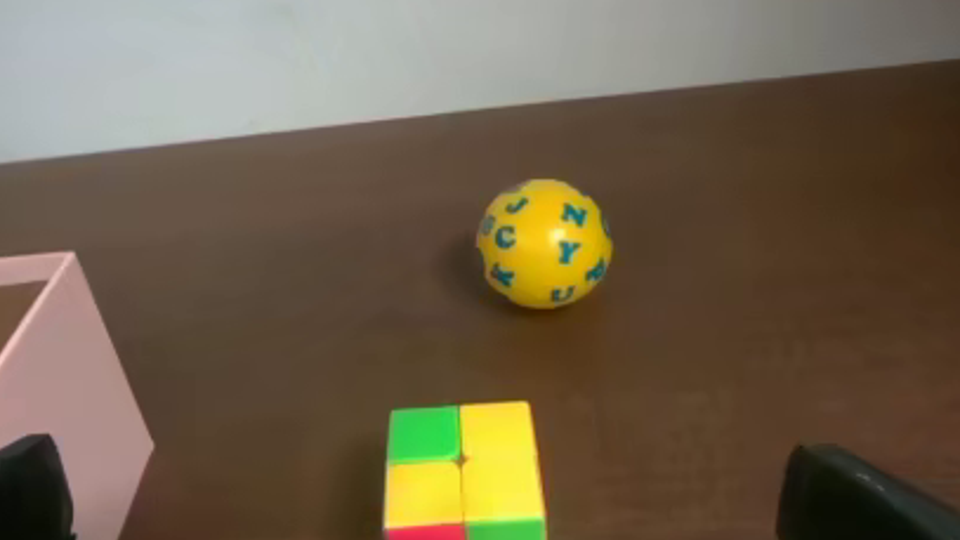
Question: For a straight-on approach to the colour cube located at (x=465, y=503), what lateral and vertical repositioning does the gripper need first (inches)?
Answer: Right 0.4 in, down 4.4 in.

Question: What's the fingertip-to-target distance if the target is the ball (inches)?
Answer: 10.5 in.

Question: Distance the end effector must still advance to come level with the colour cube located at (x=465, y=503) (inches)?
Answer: 4.0 in.

